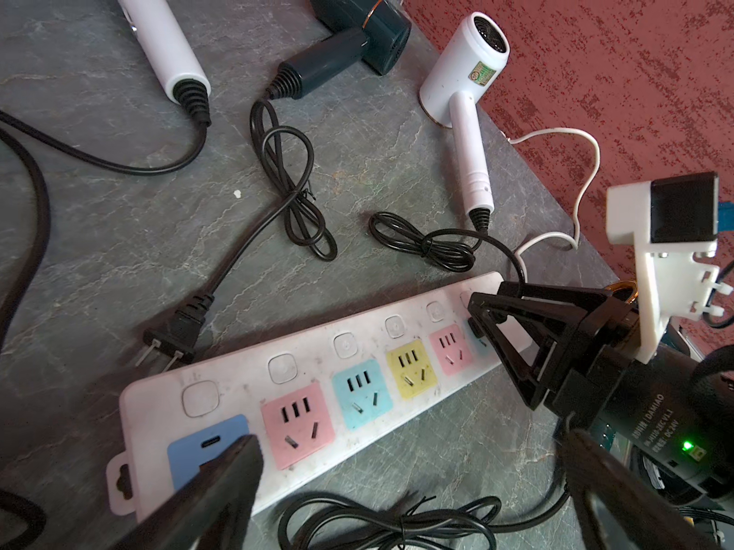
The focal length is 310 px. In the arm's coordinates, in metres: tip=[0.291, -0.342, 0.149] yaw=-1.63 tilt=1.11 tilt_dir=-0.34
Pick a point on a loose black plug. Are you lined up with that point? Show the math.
Loose black plug: pixel (175, 333)
Where the gripper would land, going straight down: (320, 463)
Offset right in the image ≈ -0.091 m
Offset up in the image ≈ 0.060 m
Image right, in the arm's axes = (cos(yaw), sin(yaw)) = (cos(-1.63), sin(-1.63)) = (-0.059, -0.998)
Image up, in the arm's axes = (-sin(yaw), cos(yaw)) = (0.998, -0.059)
Move = offset right · image right + offset up · image up = -0.091 · (-0.059, -0.998) + 0.060 · (0.998, -0.059) = (0.065, 0.087) m
New position = tip + move = (0.291, -0.342) + (0.065, 0.087) = (0.356, -0.255) m
Length of the move = √(0.065² + 0.087²) = 0.109 m
Lined up (within 0.02 m)? 0.109 ≥ 0.02, so no
